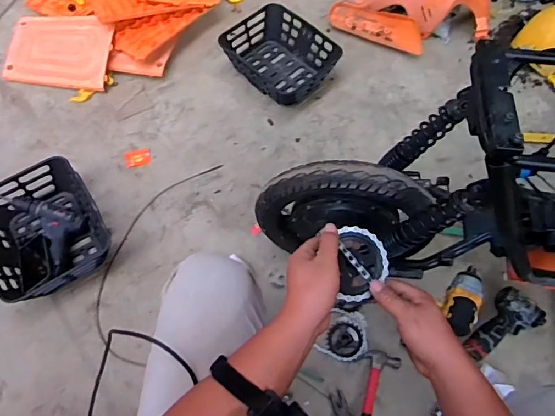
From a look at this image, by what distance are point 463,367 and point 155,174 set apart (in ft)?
3.17

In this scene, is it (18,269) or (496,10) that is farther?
(496,10)

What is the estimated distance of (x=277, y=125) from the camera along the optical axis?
1308 mm

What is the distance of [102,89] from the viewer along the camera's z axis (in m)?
1.30

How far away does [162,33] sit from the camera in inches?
53.11

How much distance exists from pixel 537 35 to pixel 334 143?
2.555ft

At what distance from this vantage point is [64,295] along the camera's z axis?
1.03 m

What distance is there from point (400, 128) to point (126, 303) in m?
0.94

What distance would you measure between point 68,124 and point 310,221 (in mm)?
816

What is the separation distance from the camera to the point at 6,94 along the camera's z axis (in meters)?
1.31

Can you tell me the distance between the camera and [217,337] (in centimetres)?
51.9

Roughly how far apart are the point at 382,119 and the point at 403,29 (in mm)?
382

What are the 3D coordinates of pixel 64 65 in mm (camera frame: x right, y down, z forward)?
(-659, -440, 1328)

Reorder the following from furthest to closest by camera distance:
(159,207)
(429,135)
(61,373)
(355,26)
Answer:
(355,26) → (159,207) → (61,373) → (429,135)

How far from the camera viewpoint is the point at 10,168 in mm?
1174

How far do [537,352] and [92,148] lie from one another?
1.26 metres

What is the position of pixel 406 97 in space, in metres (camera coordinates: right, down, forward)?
(0.417, -0.357, 1.385)

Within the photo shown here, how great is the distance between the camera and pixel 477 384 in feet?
1.51

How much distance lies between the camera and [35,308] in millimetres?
1011

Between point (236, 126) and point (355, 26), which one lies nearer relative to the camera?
point (236, 126)

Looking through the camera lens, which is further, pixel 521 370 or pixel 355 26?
pixel 355 26

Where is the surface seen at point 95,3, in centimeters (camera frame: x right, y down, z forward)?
(-60.5, -68.1, 142.8)

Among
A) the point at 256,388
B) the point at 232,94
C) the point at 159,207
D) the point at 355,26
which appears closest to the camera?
the point at 256,388
